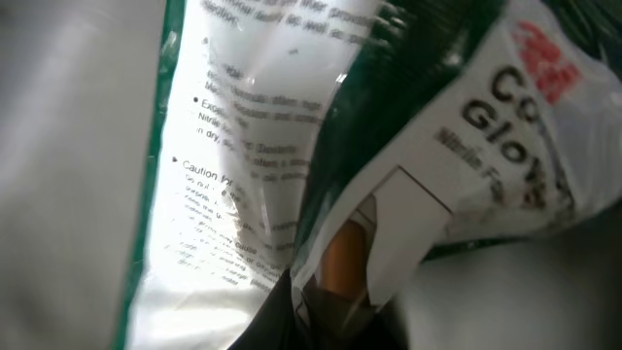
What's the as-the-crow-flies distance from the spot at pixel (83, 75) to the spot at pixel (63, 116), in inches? 0.6 inches.
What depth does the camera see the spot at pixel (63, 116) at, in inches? 4.0 inches.
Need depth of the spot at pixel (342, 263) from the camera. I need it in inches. 3.2 inches.
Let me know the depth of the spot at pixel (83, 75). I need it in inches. 3.8 inches.
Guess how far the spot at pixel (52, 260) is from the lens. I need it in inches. 4.4 inches.
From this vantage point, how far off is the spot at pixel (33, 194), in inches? 4.3 inches.
